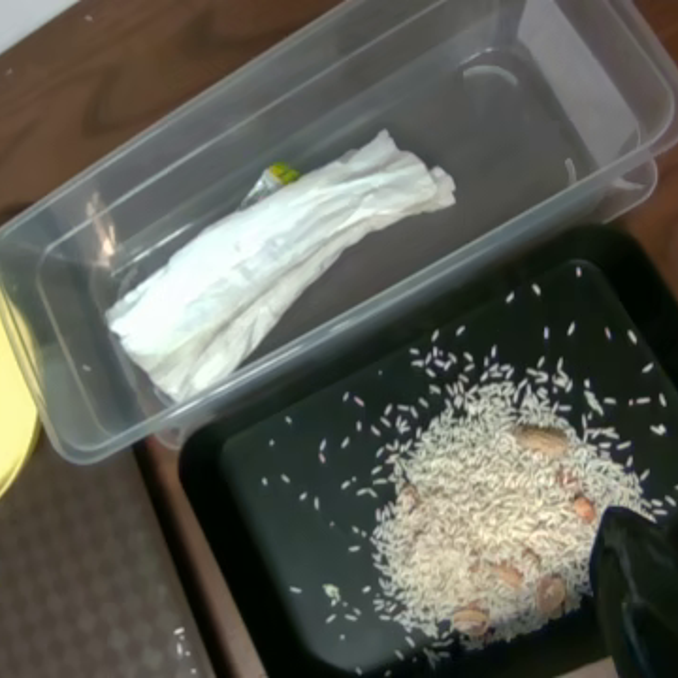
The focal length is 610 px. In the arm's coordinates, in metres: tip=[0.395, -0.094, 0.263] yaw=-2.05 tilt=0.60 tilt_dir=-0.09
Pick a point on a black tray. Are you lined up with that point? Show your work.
Black tray: pixel (277, 543)
Going straight down, the gripper lands at: (404, 453)
Offset right in the picture ≈ -0.075 m
Offset up in the picture ≈ -0.055 m
Picture right, in the arm's axes = (cos(yaw), sin(yaw)) = (cos(-2.05), sin(-2.05)) = (-0.461, -0.887)
Picture up, in the arm's axes = (-sin(yaw), cos(yaw)) = (0.887, -0.461)
Move = offset right × picture right + offset up × picture up = -0.075 × (-0.461, -0.887) + (-0.055) × (0.887, -0.461) = (-0.014, 0.092) m
Target = tip + move = (0.395, -0.094) + (-0.014, 0.092) = (0.381, -0.002) m
Length of the move = √((-0.014)² + 0.092²) = 0.093 m
Lined up (within 0.02 m)? 0.093 ≥ 0.02, so no
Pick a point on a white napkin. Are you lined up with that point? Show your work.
White napkin: pixel (194, 319)
Going straight down, the gripper lands at: (404, 453)
Offset right in the picture ≈ -0.113 m
Offset up in the picture ≈ 0.076 m
Picture right, in the arm's axes = (cos(yaw), sin(yaw)) = (cos(-2.05), sin(-2.05)) = (-0.461, -0.887)
Picture up, in the arm's axes = (-sin(yaw), cos(yaw)) = (0.887, -0.461)
Move = offset right × picture right + offset up × picture up = -0.113 × (-0.461, -0.887) + 0.076 × (0.887, -0.461) = (0.120, 0.065) m
Target = tip + move = (0.395, -0.094) + (0.120, 0.065) = (0.515, -0.029) m
Length of the move = √(0.120² + 0.065²) = 0.136 m
Lined up (within 0.02 m)? 0.136 ≥ 0.02, so no
